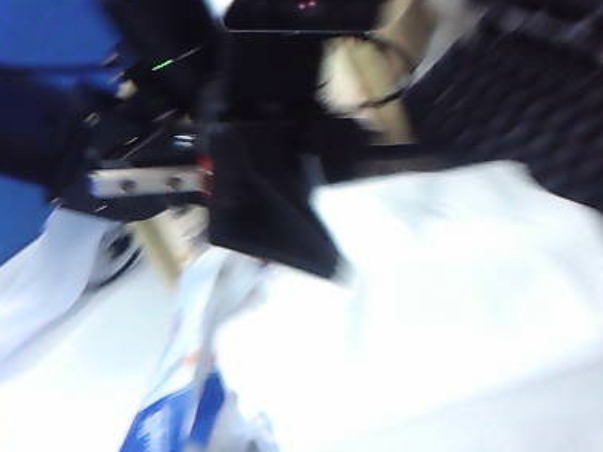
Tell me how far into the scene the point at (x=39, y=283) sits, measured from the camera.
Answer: 61.5 centimetres
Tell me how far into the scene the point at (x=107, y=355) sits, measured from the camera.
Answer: 53.9 centimetres
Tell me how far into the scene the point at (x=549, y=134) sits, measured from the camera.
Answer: 42.6 centimetres
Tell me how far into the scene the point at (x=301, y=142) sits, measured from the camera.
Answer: 32.3 centimetres
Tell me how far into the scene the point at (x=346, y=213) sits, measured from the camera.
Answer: 28.5 centimetres
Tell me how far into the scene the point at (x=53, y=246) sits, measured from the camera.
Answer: 62.9 centimetres
